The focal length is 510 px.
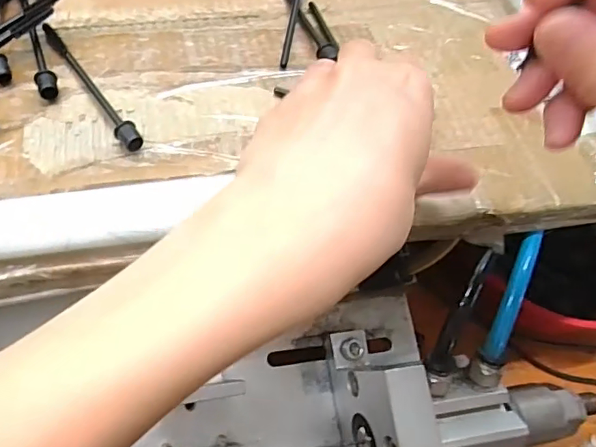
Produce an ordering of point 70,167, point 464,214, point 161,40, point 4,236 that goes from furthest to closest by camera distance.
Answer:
point 161,40 > point 464,214 > point 70,167 > point 4,236

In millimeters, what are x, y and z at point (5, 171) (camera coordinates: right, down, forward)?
(-132, -23, 212)

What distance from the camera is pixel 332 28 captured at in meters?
0.305

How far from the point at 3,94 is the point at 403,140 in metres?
0.198

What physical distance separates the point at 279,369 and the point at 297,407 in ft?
0.074

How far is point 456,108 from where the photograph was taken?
0.941 feet

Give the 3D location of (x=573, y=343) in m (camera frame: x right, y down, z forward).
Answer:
(0.189, 0.083, 0.391)

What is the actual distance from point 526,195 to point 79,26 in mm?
253

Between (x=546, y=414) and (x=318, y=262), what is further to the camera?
(x=546, y=414)

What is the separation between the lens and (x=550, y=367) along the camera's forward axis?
382mm

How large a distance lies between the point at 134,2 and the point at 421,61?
0.566 feet

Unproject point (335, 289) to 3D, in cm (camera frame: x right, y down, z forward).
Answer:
(0.9, 1.8, 13.9)

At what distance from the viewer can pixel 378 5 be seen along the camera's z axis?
32.8 cm

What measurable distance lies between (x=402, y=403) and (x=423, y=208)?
87 millimetres

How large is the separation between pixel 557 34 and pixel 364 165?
7.2 centimetres

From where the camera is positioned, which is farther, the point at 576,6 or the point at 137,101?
the point at 137,101

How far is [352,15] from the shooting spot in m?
0.317

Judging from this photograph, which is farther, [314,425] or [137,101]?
[314,425]

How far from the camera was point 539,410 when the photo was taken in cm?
28.2

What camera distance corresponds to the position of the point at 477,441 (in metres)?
0.242

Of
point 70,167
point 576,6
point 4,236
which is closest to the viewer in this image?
point 576,6

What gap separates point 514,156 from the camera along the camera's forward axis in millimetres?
276

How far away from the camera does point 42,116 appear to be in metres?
0.232
